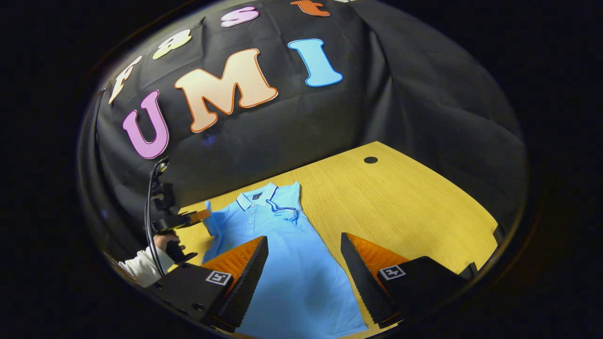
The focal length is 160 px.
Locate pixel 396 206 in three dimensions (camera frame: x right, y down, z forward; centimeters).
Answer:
(24.9, 9.7, 33.1)

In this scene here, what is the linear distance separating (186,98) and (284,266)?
68.8cm

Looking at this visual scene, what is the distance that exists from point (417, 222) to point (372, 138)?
1.831 feet

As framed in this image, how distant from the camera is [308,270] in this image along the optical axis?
0.255 m

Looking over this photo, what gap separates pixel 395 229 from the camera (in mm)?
277

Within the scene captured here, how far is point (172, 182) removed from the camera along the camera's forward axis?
0.498m

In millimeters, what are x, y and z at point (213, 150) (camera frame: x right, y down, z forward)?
(-344, -103, 507)

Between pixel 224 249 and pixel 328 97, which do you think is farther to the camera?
pixel 328 97

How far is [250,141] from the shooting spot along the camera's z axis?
537 mm

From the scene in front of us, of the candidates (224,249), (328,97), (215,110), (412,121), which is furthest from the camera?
(412,121)

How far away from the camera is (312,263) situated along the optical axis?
268 millimetres

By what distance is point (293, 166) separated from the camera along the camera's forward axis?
63.8 cm

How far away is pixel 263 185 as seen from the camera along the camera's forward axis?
60.0cm

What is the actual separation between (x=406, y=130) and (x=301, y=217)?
81.9 centimetres

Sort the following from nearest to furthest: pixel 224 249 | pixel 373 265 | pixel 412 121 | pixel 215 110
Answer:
pixel 373 265 → pixel 224 249 → pixel 215 110 → pixel 412 121

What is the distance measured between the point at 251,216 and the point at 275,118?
0.403 m

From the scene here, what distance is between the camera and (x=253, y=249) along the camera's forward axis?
0.377 feet

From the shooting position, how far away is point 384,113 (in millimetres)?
651

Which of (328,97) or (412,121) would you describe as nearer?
(328,97)

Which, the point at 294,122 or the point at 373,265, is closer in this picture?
the point at 373,265

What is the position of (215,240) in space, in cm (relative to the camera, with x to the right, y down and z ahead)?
(-26.5, 23.1, 36.5)

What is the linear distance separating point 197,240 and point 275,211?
0.320 m

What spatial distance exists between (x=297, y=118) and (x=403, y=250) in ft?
1.899
